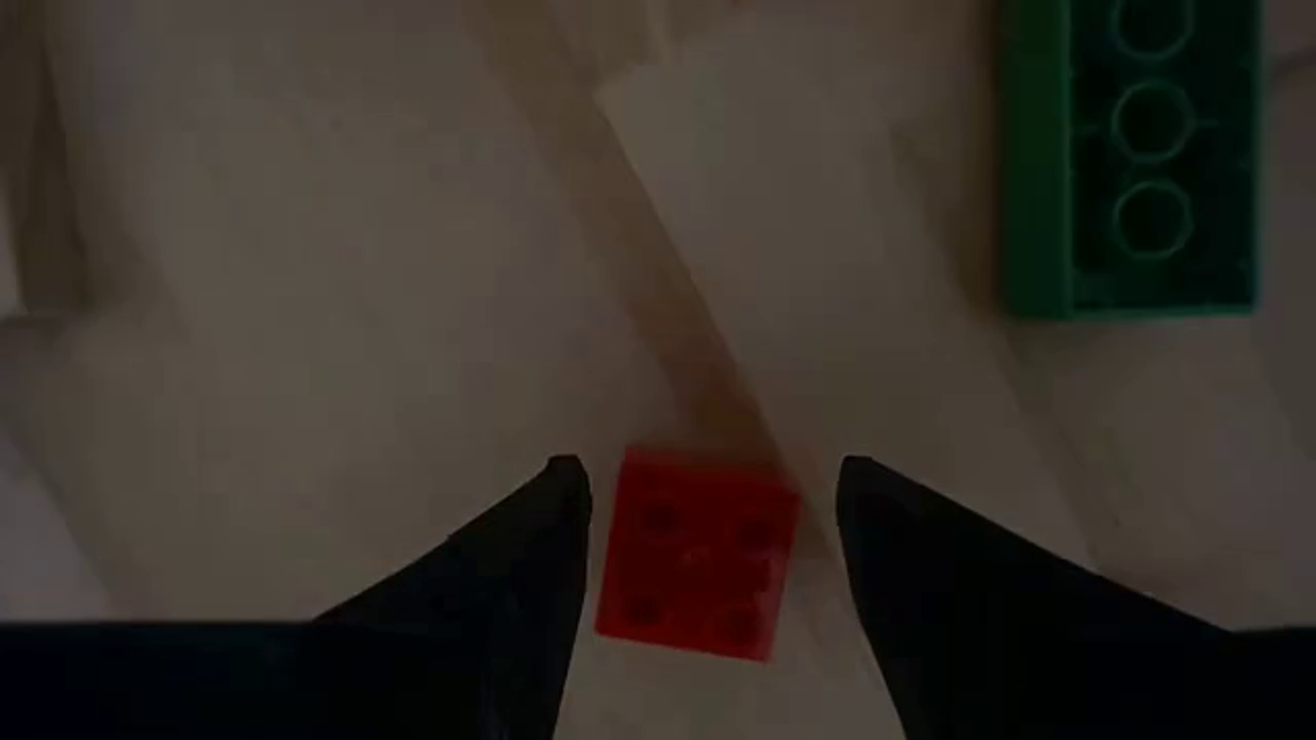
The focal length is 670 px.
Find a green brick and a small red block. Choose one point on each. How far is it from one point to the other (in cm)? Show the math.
Green brick: pixel (1131, 72), depth ≈ 10.7 cm
Small red block: pixel (706, 516), depth ≈ 11.5 cm
Offset in the image plane ≈ 10.0 cm
Depth offset = 11.5 - 10.7 = 0.8 cm
Total distance = √(offset in the image plane² + depth offset²) = √(10.0² + 0.8²) = 10.0 cm
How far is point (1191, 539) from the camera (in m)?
0.133
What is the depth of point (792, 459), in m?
0.133
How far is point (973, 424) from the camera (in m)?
0.132
